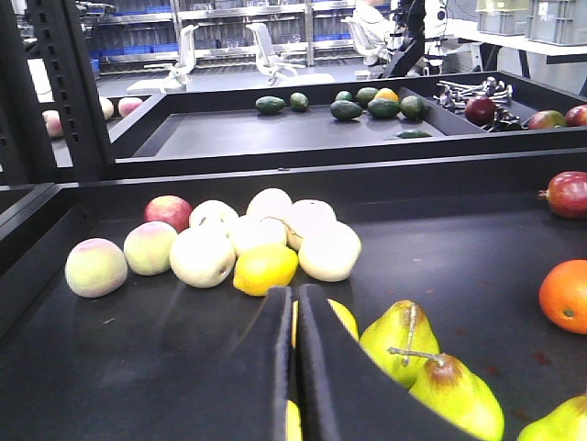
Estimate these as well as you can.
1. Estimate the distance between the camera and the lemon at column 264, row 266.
22.8 inches.
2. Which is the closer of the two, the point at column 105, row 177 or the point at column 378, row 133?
The point at column 105, row 177.
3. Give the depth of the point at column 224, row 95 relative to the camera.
62.9 inches.
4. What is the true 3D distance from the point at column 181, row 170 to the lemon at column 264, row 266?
16.5 inches.
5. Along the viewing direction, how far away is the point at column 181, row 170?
36.3 inches.
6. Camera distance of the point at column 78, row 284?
23.3 inches.
